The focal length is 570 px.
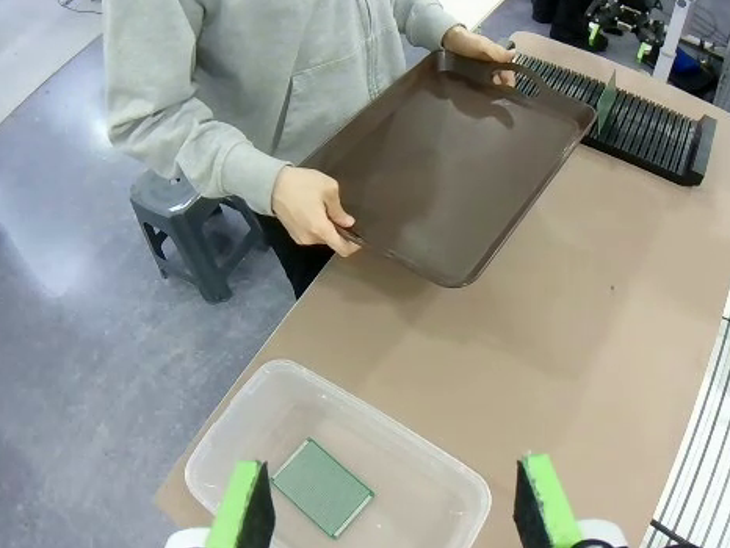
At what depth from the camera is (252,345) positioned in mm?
1823

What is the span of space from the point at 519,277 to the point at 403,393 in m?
0.255

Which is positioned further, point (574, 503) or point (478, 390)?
point (478, 390)

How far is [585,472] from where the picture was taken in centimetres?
67.1

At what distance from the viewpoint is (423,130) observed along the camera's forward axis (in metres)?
0.796

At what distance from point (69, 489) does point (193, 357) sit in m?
0.621

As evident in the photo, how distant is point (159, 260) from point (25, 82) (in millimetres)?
2032

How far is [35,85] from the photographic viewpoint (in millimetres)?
2875

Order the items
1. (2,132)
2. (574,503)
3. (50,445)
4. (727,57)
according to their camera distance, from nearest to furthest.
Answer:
(574,503), (50,445), (727,57), (2,132)

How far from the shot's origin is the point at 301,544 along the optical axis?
0.660 m

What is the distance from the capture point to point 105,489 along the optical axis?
1578 mm

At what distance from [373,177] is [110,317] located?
1.535m

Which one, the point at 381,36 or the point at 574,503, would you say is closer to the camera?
the point at 574,503

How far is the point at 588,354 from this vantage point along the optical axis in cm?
76.0

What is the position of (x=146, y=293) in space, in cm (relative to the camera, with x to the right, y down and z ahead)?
(-80.4, 6.5, 197.3)

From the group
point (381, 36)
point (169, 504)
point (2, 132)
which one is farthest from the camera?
point (2, 132)

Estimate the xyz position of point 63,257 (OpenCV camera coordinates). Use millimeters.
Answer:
(-1247, -80, 2112)

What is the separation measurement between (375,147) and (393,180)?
73 millimetres

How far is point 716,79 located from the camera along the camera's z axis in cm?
235.0

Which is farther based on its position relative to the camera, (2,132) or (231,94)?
(2,132)

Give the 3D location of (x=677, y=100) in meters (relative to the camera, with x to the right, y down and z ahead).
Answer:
(0.645, -0.370, 1.017)

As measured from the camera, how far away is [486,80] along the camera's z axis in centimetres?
83.4

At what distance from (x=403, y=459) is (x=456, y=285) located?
248 mm
